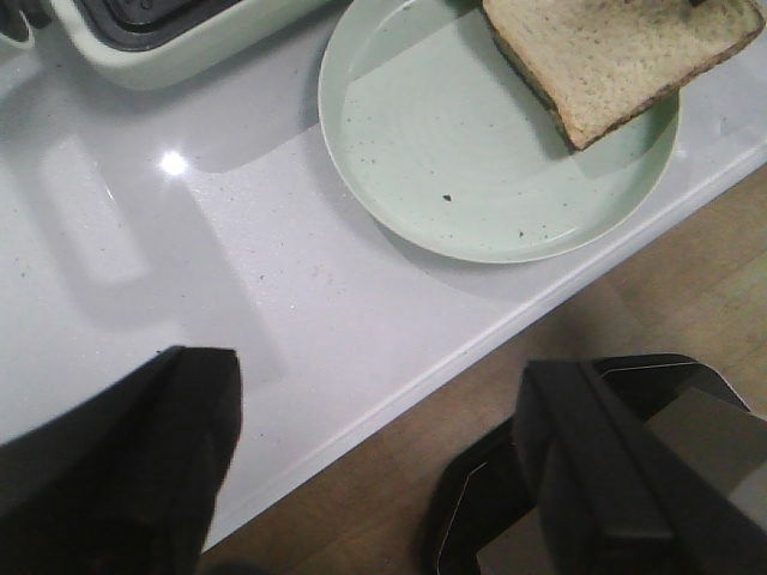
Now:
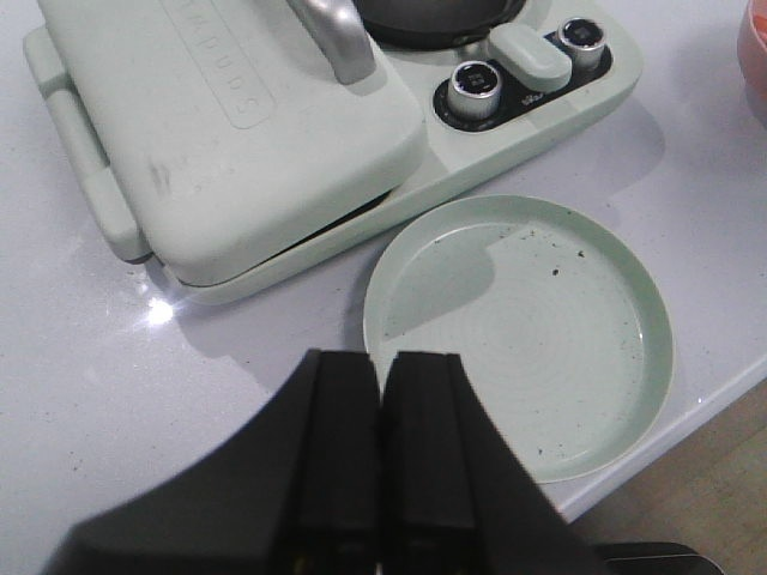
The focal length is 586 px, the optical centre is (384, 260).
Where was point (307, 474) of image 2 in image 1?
on the gripper
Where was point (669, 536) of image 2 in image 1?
[671, 348]
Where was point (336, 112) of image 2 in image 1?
out of view
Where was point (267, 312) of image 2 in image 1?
[216, 101]
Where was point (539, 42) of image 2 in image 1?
out of view
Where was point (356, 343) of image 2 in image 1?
[318, 131]
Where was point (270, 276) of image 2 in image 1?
[204, 48]
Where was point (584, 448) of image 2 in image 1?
[570, 228]
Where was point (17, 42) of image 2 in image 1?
out of view
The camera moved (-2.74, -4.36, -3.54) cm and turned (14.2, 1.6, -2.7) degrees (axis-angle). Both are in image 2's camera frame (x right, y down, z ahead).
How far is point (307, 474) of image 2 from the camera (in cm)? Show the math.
Same point in image 1: it moves with the camera, so can't triangulate
Depth by eye ≈ 7.9 cm
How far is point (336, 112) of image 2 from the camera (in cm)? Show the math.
Same point in image 1: out of view, so can't triangulate
Depth by eye ≈ 32.2 cm
